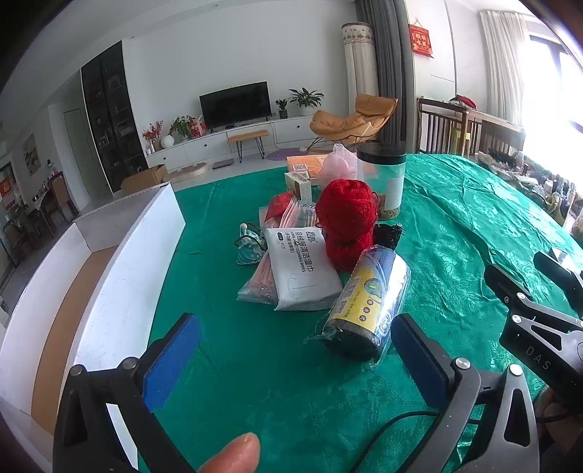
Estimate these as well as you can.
the surface at 200,303–the surface at 356,431 distance	23.3 centimetres
depth at the surface at 356,431	13.7 centimetres
dist the surface at 226,91 to the surface at 396,408	306.3 centimetres
d(the surface at 460,172, the surface at 387,391)	65.2 centimetres
